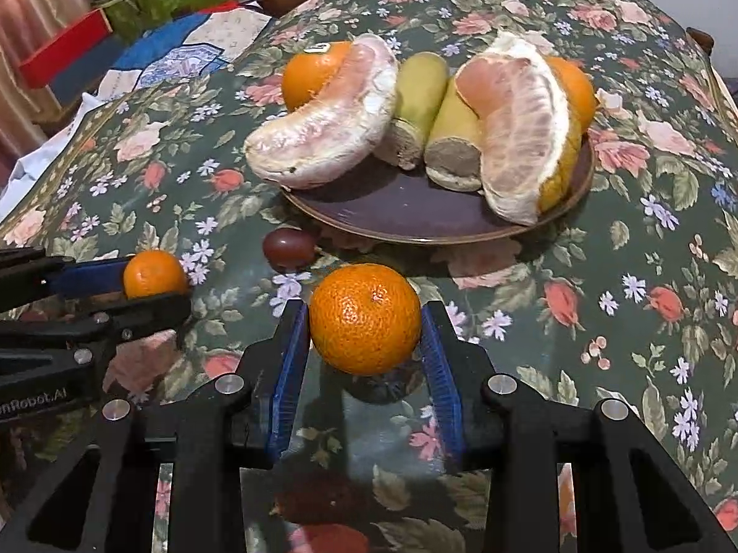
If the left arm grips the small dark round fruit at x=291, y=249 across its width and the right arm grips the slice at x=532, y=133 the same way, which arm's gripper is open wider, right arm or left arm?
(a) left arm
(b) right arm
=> (b)
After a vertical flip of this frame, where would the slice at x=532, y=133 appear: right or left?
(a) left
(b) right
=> (b)
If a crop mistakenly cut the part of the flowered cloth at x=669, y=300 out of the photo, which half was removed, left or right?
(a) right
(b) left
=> (a)
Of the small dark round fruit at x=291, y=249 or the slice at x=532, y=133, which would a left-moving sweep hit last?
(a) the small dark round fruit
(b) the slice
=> (a)
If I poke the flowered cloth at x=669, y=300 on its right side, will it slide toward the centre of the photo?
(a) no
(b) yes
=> (b)
